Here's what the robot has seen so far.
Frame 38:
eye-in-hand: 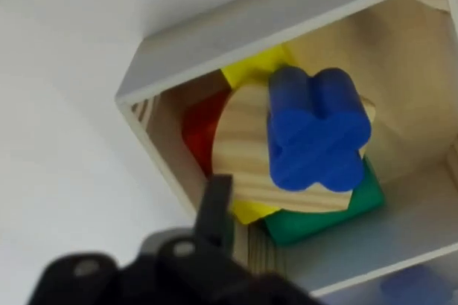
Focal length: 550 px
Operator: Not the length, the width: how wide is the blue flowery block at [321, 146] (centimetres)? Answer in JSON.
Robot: {"answer_cm": 3.9}
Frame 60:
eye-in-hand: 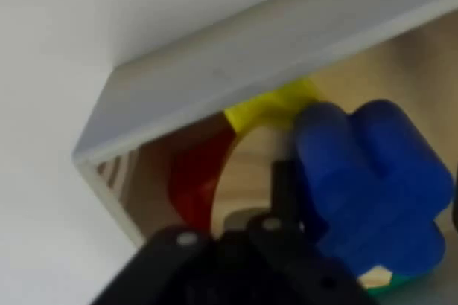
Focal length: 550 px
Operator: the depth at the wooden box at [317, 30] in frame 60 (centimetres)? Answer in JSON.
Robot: {"answer_cm": 14.7}
